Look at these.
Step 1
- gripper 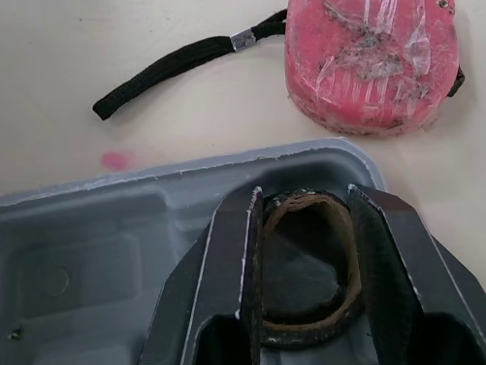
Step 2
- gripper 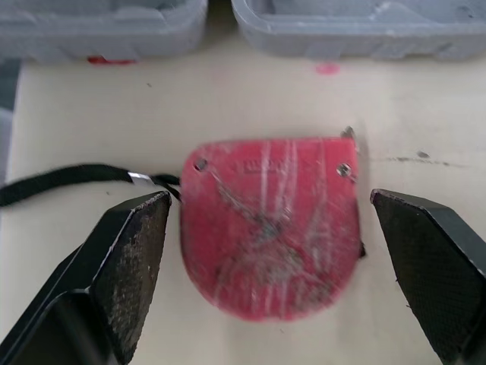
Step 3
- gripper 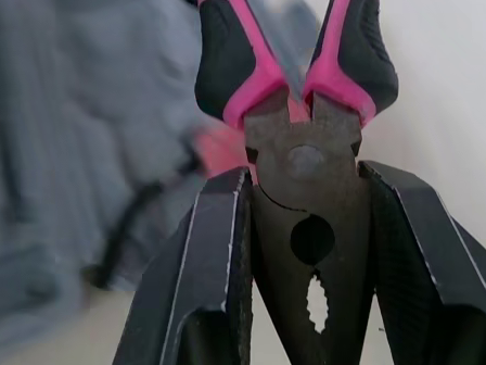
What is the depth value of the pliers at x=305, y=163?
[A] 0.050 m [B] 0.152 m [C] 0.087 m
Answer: [C] 0.087 m
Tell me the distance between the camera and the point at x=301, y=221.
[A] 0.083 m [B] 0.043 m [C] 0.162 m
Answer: [A] 0.083 m
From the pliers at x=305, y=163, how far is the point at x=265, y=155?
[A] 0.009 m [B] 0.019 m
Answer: [A] 0.009 m
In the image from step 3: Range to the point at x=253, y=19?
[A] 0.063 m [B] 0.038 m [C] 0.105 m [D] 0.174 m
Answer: [C] 0.105 m
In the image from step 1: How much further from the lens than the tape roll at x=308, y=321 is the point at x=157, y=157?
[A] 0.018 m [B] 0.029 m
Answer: [B] 0.029 m
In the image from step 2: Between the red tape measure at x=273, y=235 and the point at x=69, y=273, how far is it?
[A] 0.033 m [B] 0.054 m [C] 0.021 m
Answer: [B] 0.054 m
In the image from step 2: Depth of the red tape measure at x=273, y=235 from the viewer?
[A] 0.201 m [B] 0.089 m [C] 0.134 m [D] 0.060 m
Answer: [B] 0.089 m
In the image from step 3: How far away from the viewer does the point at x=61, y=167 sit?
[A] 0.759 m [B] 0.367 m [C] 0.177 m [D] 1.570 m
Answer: [C] 0.177 m
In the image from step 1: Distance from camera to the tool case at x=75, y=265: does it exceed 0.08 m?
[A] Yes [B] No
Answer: [A] Yes
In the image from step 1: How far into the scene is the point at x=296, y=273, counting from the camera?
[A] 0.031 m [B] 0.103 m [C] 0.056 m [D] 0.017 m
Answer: [B] 0.103 m
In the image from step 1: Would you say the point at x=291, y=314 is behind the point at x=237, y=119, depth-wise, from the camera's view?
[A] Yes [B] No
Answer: [B] No
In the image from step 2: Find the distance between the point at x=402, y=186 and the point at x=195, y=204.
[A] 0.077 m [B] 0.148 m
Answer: [A] 0.077 m
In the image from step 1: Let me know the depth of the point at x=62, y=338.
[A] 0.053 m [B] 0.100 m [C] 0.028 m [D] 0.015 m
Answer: [B] 0.100 m
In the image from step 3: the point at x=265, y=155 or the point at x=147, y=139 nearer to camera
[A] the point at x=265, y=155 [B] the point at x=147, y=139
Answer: [A] the point at x=265, y=155
